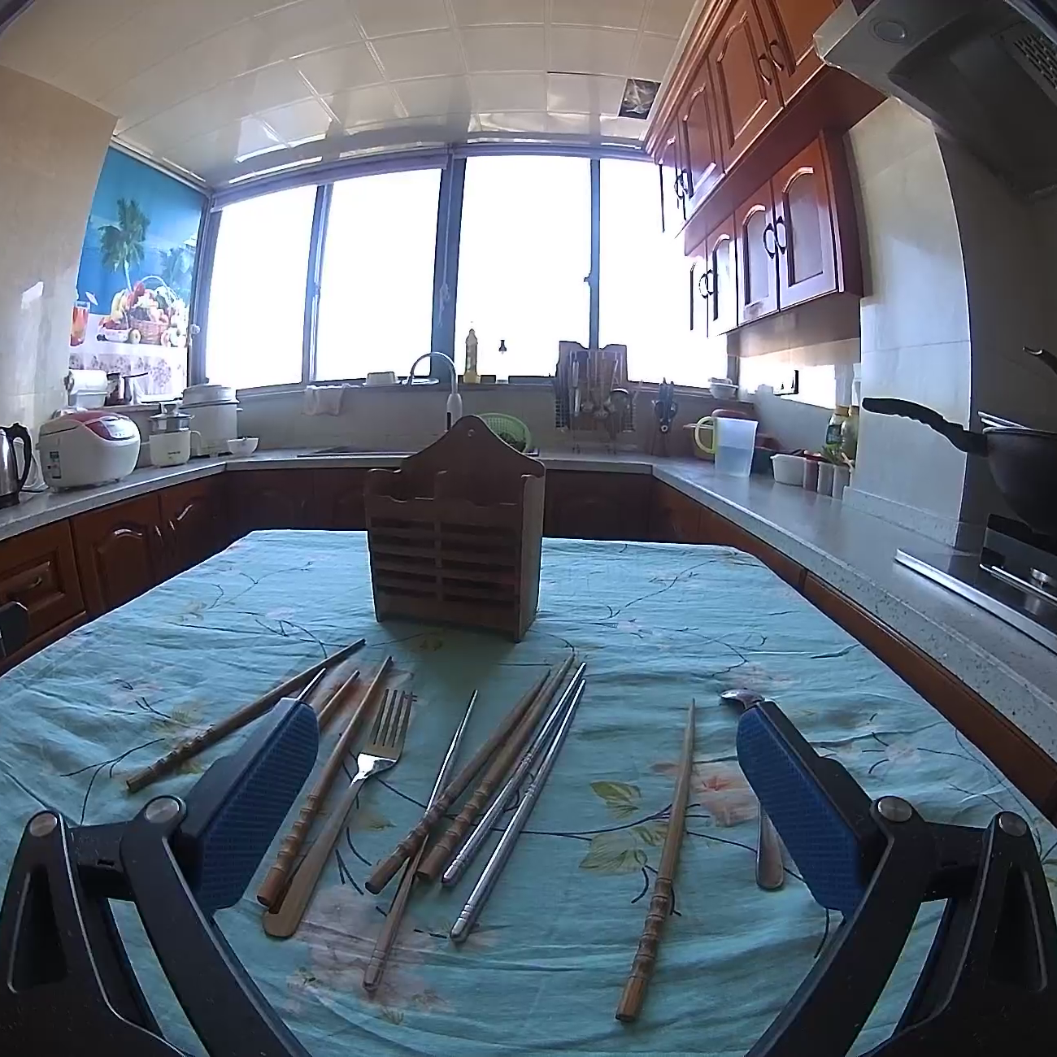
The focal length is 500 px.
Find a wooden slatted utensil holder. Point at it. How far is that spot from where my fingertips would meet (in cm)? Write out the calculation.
Where the fingertips would meet: pixel (529, 696), depth: about 12.9 cm
Wooden slatted utensil holder: pixel (456, 543), depth: about 41.4 cm
Forward = object depth - fingertip depth = 41.4 - 12.9 = 28.5 cm
Right of the fingertips: about -5.8 cm
Down from the fingertips: about -4.9 cm
Distance = sqrt(forward^2 + right^2 + down^2) = sqrt(28.5^2 + (-5.8)^2 + (-4.9)^2) = 29.5 cm
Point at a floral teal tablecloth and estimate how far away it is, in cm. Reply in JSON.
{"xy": [645, 602], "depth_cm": 50.6}
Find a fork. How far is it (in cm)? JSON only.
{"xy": [373, 761], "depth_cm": 25.5}
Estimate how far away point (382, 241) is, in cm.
194.2
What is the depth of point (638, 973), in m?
0.13
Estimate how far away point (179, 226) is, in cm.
159.8
